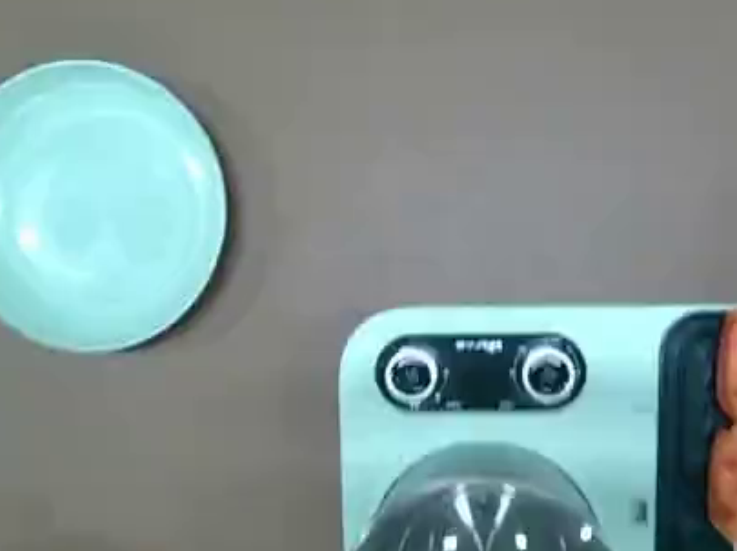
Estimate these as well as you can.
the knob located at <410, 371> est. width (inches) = 1.5
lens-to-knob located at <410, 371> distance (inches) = 17.7
